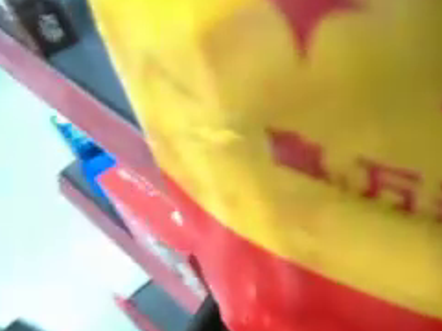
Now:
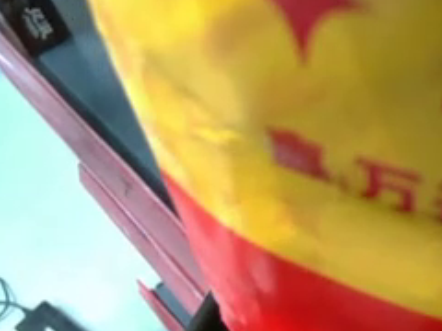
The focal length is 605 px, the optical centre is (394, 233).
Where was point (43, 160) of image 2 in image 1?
[7, 184]
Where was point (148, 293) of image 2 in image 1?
[126, 304]
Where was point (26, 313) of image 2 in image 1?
out of view
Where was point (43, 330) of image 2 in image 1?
out of view
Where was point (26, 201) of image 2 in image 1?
out of view
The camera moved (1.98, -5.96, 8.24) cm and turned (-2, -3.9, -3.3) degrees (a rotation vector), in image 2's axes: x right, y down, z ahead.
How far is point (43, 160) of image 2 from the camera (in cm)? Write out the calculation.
Match in image 1: (7, 184)
Lens distortion: small
Without the rotation = (7, 184) rotated by (2, 3.9, 3.3) degrees = (65, 145)
Shift in x = 65 − 43 = 22 px
Pixels from centre = 65 − 394 = -329 px
Depth = (focal length × move right − pixels from centre × move ahead) ÷ shift = (605 × 1.98 − (-329) × 8.24) ÷ 22 = (1197.9 − (-2710.96)) ÷ 22 = 3908.86 ÷ 22 = 177.7 cm
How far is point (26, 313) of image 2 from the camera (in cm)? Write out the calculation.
Match in image 1: out of view, so can't triangulate
Depth by eye ≈ 149.0 cm
